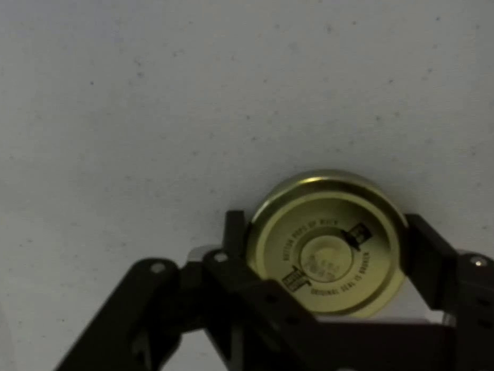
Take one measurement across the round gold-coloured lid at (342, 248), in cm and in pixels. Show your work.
Real span: about 6.2 cm
Edges: (267, 197), (399, 287)
Span in pixels = sqrt((399 - 267)^2 + (287 - 197)^2) = 160 px
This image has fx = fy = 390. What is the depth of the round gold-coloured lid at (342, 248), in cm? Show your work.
Distance = focal length * real span / span in pixels = 390 * 6.2 / 160 = 15.1 cm
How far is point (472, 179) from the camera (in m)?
0.160
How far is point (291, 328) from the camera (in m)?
0.084
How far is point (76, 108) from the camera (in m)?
0.151
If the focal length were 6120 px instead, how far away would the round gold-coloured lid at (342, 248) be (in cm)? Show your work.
Distance = focal length * real span / span in pixels = 6120 * 6.2 / 160 = 237.2 cm
